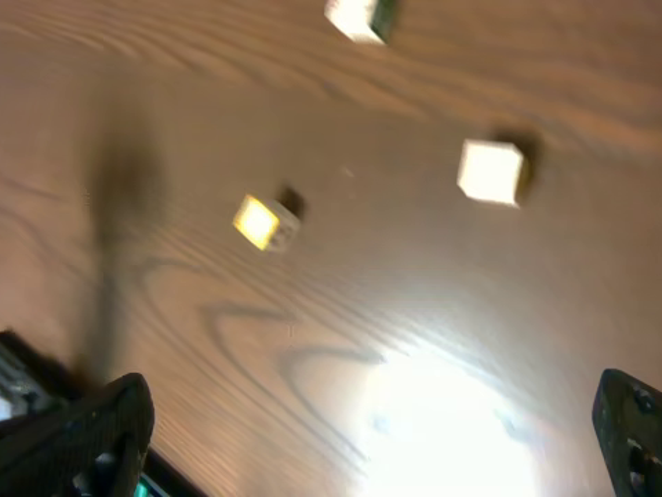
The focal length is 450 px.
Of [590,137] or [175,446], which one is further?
[175,446]

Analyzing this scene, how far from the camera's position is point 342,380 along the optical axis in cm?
35.2

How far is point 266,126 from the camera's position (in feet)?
1.303

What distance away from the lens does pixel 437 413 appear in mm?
310

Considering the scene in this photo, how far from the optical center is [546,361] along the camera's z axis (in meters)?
0.272

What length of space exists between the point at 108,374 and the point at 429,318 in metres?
0.384

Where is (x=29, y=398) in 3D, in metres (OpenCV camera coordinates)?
(-0.349, 0.174, 0.544)

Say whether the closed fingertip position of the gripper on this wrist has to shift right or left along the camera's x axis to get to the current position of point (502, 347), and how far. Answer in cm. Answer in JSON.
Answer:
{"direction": "right", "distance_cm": 10.6}

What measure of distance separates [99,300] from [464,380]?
416 millimetres

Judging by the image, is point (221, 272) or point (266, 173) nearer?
point (266, 173)

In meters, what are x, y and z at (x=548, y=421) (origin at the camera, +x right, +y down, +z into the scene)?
(0.137, 0.109, 0.272)

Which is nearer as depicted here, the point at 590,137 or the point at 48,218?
the point at 590,137

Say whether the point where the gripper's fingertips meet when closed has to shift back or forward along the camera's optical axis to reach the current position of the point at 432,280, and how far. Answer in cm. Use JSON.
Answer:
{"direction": "forward", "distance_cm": 21.9}

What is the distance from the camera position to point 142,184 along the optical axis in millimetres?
486

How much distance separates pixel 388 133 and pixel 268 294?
17.0 cm

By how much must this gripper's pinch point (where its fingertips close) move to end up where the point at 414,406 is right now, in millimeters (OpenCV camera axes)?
(54, 80, 225)

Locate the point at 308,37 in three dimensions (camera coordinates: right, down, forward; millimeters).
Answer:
(-18, -176, 375)

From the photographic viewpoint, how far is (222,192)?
42.4 centimetres

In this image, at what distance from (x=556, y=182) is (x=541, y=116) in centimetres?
4.4

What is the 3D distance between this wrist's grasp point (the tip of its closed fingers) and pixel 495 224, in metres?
0.227

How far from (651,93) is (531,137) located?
6.9cm

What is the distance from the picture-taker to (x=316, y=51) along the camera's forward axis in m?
0.370

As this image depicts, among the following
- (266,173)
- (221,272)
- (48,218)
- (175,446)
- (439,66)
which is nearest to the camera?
(439,66)

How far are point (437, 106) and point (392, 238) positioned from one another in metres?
0.099

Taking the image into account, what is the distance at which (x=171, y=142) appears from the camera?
0.463 m

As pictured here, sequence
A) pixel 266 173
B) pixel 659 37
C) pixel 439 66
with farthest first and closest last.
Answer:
pixel 266 173 → pixel 439 66 → pixel 659 37

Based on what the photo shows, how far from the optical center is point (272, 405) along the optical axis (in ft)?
1.277
